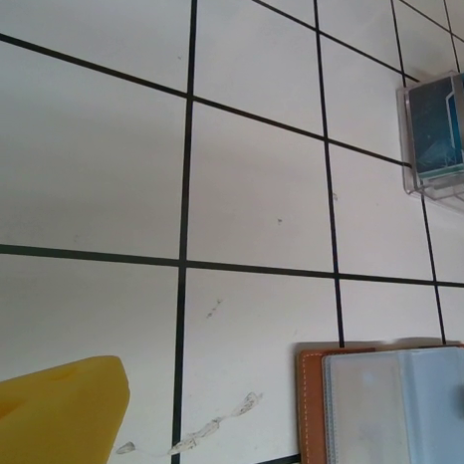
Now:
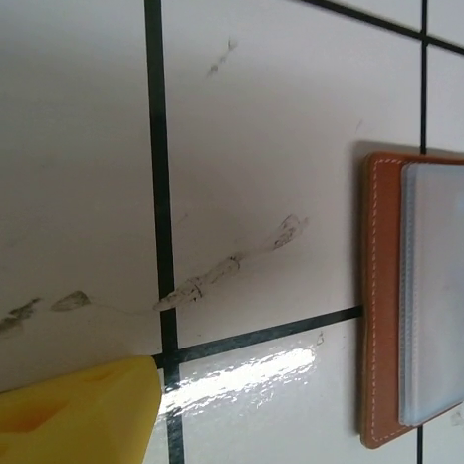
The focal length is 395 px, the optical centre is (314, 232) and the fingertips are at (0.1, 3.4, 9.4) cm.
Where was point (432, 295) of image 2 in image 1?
[350, 445]
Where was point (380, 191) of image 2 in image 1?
[308, 374]
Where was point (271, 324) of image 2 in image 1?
out of view
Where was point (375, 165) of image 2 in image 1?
[304, 358]
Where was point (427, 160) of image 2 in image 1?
[341, 351]
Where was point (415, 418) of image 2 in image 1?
out of view
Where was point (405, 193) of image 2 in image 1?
[325, 374]
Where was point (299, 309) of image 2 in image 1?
[257, 455]
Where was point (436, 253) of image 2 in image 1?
[351, 414]
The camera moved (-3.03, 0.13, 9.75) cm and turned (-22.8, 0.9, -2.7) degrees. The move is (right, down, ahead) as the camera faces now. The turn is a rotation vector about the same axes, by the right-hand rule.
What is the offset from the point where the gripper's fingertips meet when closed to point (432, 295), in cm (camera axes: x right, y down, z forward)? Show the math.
Match in image 1: (350, 445)
Lens distortion: small
Without the rotation = (350, 445) rotated by (22.8, -0.9, 2.7) degrees = (334, 271)
Disparity in x = 334 - 432 = -98 px
Pixels from centre = 334 - 314 = 20 px
Depth = (focal length * move right - pixels from centre * move ahead) / disparity = (395 * (-3.03) - 20 * 9.75) / (-98) = (-1196.85 - 195) / (-98) = -1391.85 / (-98) = 14.2 cm
Right of the camera = (x - centre x) * depth / focal length = (432 - 314) * 14.2 / 395 = 4.2 cm
Down from the camera = (y - centre y) * depth / focal length = (295 - 232) * 14.2 / 395 = 2.3 cm
From the fingertips = (right, down, depth) - fingertips = (4.2, 2.3, 14.2) - (0.1, 3.4, 9.4) = (4.1, -1.1, 4.8) cm
If I closed now, would that point be between the fingertips? no
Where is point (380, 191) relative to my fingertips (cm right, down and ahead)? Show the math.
Match in image 1: (308, 374)
Lens distortion: small
Without the rotation = (308, 374) rotated by (22.8, -0.9, 2.7) degrees = (300, 211)
Disparity in x = 300 - 380 = -80 px
Pixels from centre = 300 - 314 = -14 px
Depth = (focal length * move right - pixels from centre * move ahead) / disparity = (395 * (-3.03) - (-14) * 9.75) / (-80) = (-1196.85 - (-136.5)) / (-80) = -1060.35 / (-80) = 13.3 cm
Right of the camera = (x - centre x) * depth / focal length = (380 - 314) * 13.3 / 395 = 2.2 cm
Down from the camera = (y - centre y) * depth / focal length = (191 - 232) * 13.3 / 395 = -1.4 cm
From the fingertips = (right, down, depth) - fingertips = (2.2, -1.4, 13.3) - (0.1, 3.4, 9.4) = (2.1, -4.8, 3.9) cm
If I closed now, would that point be between the fingertips? no
